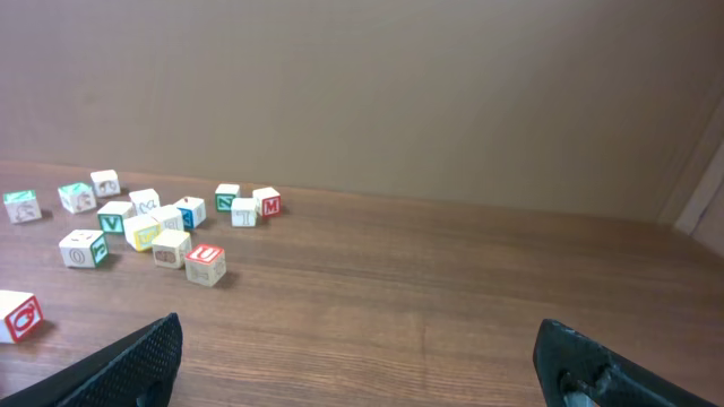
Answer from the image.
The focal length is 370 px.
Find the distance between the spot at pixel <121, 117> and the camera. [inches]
23.5 inches
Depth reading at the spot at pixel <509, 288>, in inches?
16.9 inches
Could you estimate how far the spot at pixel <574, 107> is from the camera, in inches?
22.2 inches
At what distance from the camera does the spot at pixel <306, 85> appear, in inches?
22.2 inches
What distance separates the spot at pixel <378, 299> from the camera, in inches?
15.5 inches
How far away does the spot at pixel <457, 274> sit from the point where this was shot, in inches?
17.6 inches
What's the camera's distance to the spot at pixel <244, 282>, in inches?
15.7 inches
